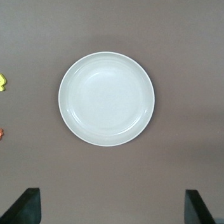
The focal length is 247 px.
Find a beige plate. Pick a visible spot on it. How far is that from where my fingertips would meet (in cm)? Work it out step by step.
Where the fingertips would meet: pixel (114, 194), depth ≈ 16.4 cm
Beige plate: pixel (107, 98), depth ≈ 52.6 cm
Ahead = object depth - fingertip depth = 52.6 - 16.4 = 36.2 cm
Right of the fingertips ≈ -3.9 cm
Down from the fingertips ≈ -7.5 cm
Total distance = √(ahead² + right² + down²) = √(36.2² + (-3.9)² + (-7.5)²) = 37.2 cm
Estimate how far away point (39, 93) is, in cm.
52.9
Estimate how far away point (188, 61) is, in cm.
52.0
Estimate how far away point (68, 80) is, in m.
0.506
